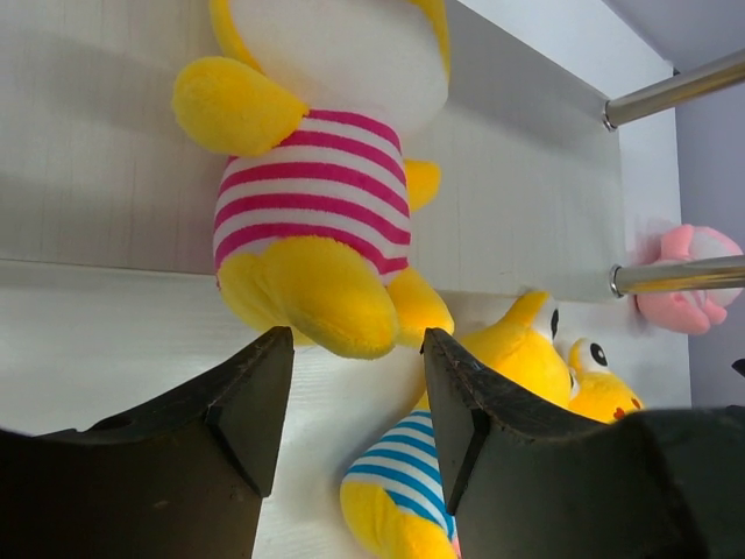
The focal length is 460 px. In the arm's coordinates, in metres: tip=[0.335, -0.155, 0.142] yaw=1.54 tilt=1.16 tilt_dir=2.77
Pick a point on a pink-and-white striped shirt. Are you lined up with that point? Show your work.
Pink-and-white striped shirt: pixel (332, 183)
Going straight down, the gripper lands at: (357, 335)
Error right in the picture ≈ -0.014 m
Error up in the picture ≈ 0.048 m
Picture right, in the arm's axes = (cos(yaw), sin(yaw)) = (cos(1.54), sin(1.54)) = (0.031, 1.000)
Picture up, in the arm's axes = (-sin(yaw), cos(yaw)) = (-1.000, 0.031)
Move = error right · picture right + error up · picture up = -0.014 · (0.031, 1.000) + 0.048 · (-1.000, 0.031) = (-0.048, -0.013) m
Goal = tip + move = (0.335, -0.155) + (-0.048, -0.013) = (0.287, -0.168) m
Length of the move = √((-0.048)² + (-0.013)²) = 0.050 m
Lined up (within 0.02 m)? 0.050 ≥ 0.02, so no
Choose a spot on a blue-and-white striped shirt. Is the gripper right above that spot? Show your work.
Blue-and-white striped shirt: pixel (399, 465)
Going straight down, the gripper lands at: (357, 335)
Error right in the picture ≈ 0.090 m
Error up in the picture ≈ -0.068 m
Picture right, in the arm's axes = (cos(yaw), sin(yaw)) = (cos(1.54), sin(1.54)) = (0.031, 1.000)
Picture up, in the arm's axes = (-sin(yaw), cos(yaw)) = (-1.000, 0.031)
Move = error right · picture right + error up · picture up = 0.090 · (0.031, 1.000) + (-0.068) · (-1.000, 0.031) = (0.071, 0.088) m
Goal = tip + move = (0.335, -0.155) + (0.071, 0.088) = (0.406, -0.067) m
Length of the move = √(0.071² + 0.088²) = 0.113 m
Lined up (within 0.02 m)? 0.113 ≥ 0.02, so no
